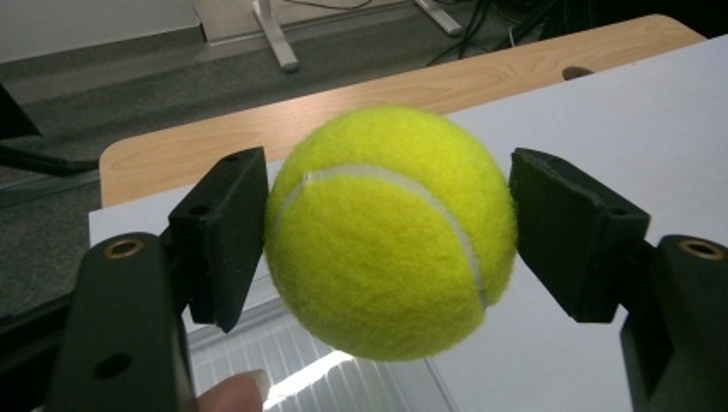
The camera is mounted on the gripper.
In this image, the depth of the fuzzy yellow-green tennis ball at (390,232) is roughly 7.0 cm.
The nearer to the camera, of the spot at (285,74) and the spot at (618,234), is the spot at (618,234).
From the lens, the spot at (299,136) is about 38.5 cm away.
